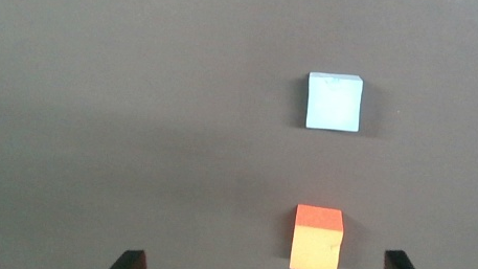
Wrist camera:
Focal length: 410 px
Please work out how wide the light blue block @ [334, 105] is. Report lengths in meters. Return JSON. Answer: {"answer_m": 0.058}
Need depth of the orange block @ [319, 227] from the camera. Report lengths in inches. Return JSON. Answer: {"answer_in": 20.1}
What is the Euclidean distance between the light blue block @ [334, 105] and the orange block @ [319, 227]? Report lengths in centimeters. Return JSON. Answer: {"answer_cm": 15.9}
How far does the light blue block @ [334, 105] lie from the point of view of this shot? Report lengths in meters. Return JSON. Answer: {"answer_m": 0.464}
